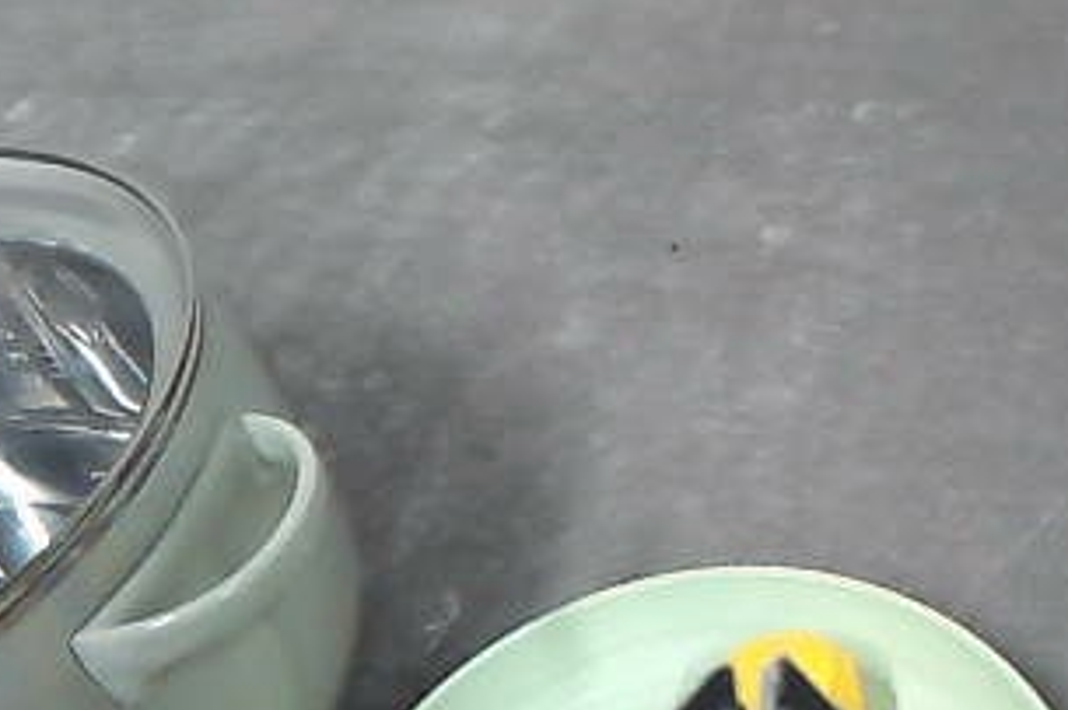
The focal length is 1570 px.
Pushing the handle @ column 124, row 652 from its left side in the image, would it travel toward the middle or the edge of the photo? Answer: The middle
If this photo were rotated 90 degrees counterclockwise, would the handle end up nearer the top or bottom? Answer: Bottom
